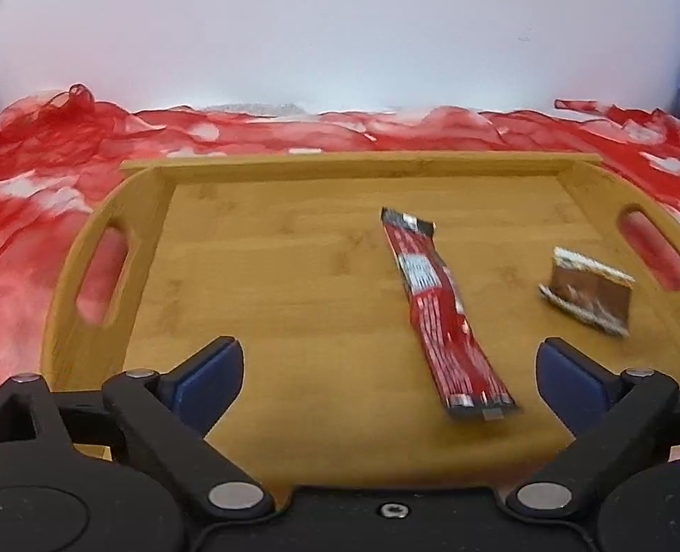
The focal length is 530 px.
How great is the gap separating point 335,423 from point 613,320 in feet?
0.521

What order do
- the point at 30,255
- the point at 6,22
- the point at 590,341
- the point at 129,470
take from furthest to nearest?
the point at 6,22
the point at 30,255
the point at 590,341
the point at 129,470

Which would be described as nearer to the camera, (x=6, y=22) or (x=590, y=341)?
(x=590, y=341)

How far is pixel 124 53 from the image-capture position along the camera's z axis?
1.709 ft

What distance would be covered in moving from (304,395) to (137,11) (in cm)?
47.1

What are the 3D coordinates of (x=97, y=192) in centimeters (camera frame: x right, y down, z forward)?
(-19.0, -6.0, 37.6)

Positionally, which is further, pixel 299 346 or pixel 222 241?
pixel 222 241

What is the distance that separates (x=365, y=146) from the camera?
0.444 metres

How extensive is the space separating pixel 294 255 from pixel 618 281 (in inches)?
7.67

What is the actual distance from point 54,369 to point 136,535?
0.619 feet

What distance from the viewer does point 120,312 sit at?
0.265 m

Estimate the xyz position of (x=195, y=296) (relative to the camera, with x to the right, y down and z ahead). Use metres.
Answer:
(-0.081, 0.013, 0.286)

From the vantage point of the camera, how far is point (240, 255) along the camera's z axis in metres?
0.314

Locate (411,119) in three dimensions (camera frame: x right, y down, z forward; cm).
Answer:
(6.7, -15.0, 48.6)

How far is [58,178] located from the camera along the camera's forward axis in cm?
40.5

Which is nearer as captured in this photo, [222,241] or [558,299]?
[558,299]

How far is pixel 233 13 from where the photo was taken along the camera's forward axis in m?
0.507

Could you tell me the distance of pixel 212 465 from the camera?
2.80 inches

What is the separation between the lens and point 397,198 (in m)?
0.365

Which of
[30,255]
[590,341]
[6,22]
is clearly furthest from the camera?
[6,22]

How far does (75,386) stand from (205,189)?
19.2 centimetres

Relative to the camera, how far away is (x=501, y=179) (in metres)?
0.386

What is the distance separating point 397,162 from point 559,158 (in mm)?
133
